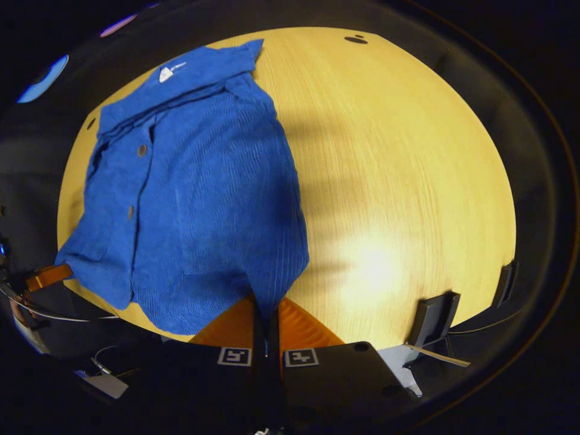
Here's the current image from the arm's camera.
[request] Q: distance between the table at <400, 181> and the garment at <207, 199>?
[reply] About 20.7 cm.
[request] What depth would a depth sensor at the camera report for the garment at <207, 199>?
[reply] Estimated at 19.1 cm.
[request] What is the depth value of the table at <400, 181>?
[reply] It's about 17.8 cm away.
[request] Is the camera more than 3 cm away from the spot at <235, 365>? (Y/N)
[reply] Y
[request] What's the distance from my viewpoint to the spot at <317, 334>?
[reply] Around 8.7 cm.
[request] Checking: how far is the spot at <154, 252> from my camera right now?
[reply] I'd say 19.5 cm.
